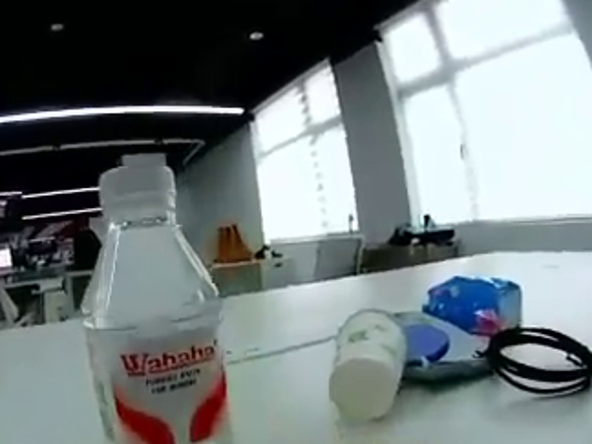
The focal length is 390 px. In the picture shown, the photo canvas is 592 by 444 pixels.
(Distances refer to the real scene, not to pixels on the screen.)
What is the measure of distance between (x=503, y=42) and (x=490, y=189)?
102.0 cm

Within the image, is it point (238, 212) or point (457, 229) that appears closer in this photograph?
point (457, 229)

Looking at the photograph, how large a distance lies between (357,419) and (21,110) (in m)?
4.507

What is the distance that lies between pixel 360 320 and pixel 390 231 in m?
2.972

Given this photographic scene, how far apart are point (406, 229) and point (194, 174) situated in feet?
12.306

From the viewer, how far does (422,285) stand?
0.995m

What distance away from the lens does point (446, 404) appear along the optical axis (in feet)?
0.971

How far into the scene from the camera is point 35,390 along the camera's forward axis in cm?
35.9

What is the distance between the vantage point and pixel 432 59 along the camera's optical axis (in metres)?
2.740

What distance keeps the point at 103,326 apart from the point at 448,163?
9.659 feet

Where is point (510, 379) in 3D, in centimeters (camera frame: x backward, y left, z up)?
(-29.0, -20.3, -12.9)

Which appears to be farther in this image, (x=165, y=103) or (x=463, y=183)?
(x=165, y=103)

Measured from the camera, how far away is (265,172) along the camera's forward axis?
4.905m

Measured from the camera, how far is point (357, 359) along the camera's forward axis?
0.278 m

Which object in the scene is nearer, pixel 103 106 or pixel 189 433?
pixel 189 433

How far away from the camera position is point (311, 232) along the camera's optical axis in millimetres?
4184

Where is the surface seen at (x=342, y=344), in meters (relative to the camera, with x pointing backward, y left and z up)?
(-0.314, -0.042, -0.101)

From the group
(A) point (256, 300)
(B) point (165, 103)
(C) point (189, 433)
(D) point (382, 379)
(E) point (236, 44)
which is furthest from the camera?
(B) point (165, 103)

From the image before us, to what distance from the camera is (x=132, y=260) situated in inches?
5.40

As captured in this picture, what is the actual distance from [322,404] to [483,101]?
2.672m

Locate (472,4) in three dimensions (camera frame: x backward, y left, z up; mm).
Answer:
(-2287, -1370, 1596)

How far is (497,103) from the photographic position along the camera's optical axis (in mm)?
2302

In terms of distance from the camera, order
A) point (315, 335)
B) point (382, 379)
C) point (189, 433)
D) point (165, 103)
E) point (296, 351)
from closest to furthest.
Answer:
point (189, 433), point (382, 379), point (296, 351), point (315, 335), point (165, 103)
